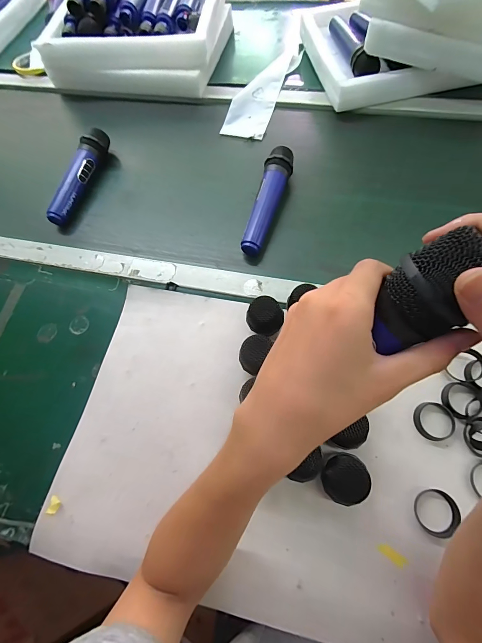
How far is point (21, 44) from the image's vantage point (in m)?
0.842

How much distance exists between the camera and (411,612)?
0.308 meters

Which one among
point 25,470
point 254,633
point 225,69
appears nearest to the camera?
point 254,633

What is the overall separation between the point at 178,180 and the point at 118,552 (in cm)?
57.2

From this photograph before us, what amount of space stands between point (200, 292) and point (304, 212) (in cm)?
22.6

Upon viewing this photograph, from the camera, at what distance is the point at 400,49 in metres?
0.522

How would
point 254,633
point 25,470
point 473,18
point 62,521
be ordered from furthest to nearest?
point 473,18 > point 25,470 > point 62,521 > point 254,633

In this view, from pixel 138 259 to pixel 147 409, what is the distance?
236 mm

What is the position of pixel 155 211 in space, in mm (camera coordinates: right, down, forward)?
(-153, -197, 550)

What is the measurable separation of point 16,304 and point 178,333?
0.903 ft

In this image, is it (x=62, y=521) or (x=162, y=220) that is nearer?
(x=62, y=521)

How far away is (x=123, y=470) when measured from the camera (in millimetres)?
387

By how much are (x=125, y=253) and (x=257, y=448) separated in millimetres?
425

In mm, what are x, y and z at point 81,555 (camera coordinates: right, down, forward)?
(-173, 254, 349)

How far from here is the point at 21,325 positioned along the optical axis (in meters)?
0.481

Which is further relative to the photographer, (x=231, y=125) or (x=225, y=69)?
(x=225, y=69)

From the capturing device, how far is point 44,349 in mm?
459

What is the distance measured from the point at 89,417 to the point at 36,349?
143 mm

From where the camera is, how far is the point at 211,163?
23.20 inches

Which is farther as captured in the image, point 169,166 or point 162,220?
point 169,166

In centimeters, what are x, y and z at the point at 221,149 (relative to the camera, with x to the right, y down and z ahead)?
(-3.8, -34.2, 60.2)

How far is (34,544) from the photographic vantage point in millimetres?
361

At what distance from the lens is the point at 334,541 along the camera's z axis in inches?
13.41
